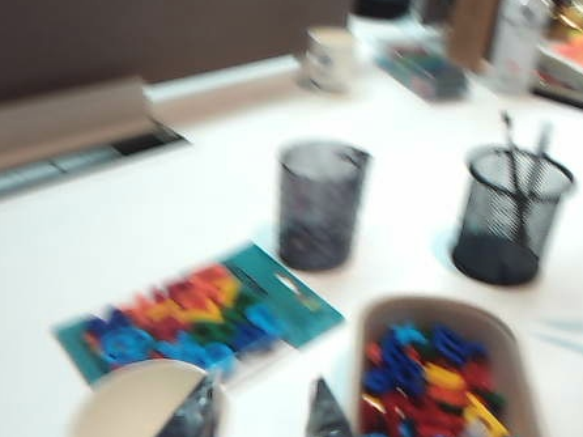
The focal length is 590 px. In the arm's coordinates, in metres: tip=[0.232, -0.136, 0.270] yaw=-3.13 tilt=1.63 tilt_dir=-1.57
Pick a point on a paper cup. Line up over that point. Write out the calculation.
Paper cup: at (133, 424)
Spot straight below the gripper: below the picture
Gap right in the picture ≈ -0.091 m
Gap up in the picture ≈ 0.154 m
Picture right, in the arm's axes = (cos(yaw), sin(yaw)) = (cos(-3.13), sin(-3.13)) = (-1.000, -0.012)
Picture up, in the arm's axes = (-sin(yaw), cos(yaw)) = (0.012, -1.000)
Move = gap right × picture right + gap up × picture up = -0.091 × (-1.000, -0.012) + 0.154 × (0.012, -1.000) = (0.093, -0.153) m
New position = tip + move = (0.232, -0.136) + (0.093, -0.153) = (0.325, -0.289) m
Length of the move = √(0.093² + (-0.153)²) = 0.179 m
Lined up before the move (within 0.02 m)? 0.179 ≥ 0.02, so no
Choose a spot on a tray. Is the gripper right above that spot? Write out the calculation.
Tray: at (506, 339)
Spot straight below the gripper: below the picture
Gap right in the picture ≈ 0.132 m
Gap up in the picture ≈ 0.243 m
Picture right, in the arm's axes = (cos(yaw), sin(yaw)) = (cos(-3.13), sin(-3.13)) = (-1.000, -0.012)
Picture up, in the arm's axes = (-sin(yaw), cos(yaw)) = (0.012, -1.000)
Move = gap right × picture right + gap up × picture up = 0.132 × (-1.000, -0.012) + 0.243 × (0.012, -1.000) = (-0.129, -0.245) m
New position = tip + move = (0.232, -0.136) + (-0.129, -0.245) = (0.103, -0.381) m
Length of the move = √((-0.129)² + (-0.245)²) = 0.277 m
Lined up (within 0.02 m)? 0.277 ≥ 0.02, so no
